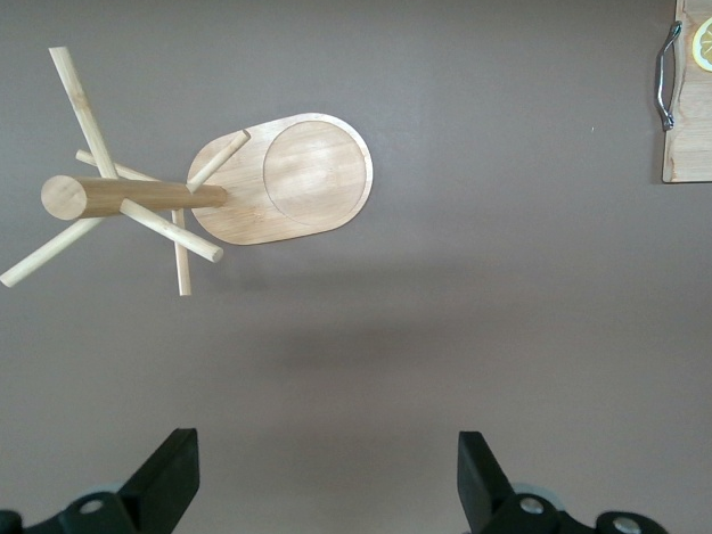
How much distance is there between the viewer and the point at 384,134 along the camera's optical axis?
51.5 centimetres

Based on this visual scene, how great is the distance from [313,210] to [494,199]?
217 millimetres

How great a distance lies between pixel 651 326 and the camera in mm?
558

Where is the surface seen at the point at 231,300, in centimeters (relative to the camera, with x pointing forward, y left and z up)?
(54.4, 15.3, -4.1)

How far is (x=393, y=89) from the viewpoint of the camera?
0.508 meters

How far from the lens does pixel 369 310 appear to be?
0.549m

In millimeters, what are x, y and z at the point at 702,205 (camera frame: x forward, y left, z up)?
(534, -424, 75)

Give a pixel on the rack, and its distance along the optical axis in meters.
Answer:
[297,175], 0.511 meters

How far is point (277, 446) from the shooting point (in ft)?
1.892

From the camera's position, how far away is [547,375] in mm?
566

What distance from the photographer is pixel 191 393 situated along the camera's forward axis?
56.3 cm

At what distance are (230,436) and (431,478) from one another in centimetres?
27.3

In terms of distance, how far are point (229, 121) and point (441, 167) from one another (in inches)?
9.93

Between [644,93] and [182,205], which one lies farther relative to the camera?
[644,93]

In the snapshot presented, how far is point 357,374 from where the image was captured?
56.2 cm

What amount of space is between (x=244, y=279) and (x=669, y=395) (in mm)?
573

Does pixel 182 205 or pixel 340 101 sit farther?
pixel 340 101
